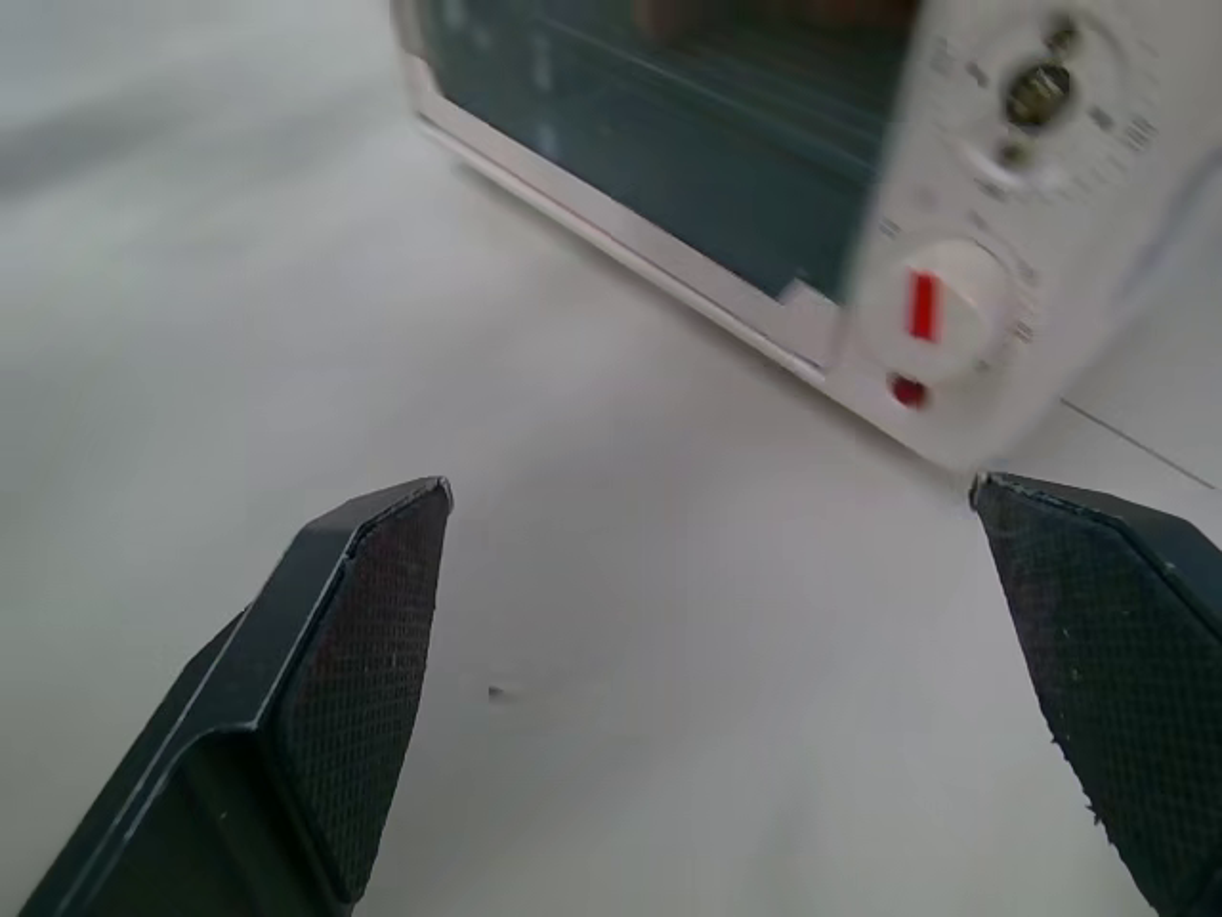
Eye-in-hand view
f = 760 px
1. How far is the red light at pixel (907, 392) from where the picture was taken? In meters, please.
I'd estimate 0.233 meters.
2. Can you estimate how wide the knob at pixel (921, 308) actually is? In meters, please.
0.041 meters or so.
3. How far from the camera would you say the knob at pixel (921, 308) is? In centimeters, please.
Roughly 20.2 centimeters from the viewpoint.
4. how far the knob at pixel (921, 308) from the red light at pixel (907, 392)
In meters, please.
roughly 0.038 meters
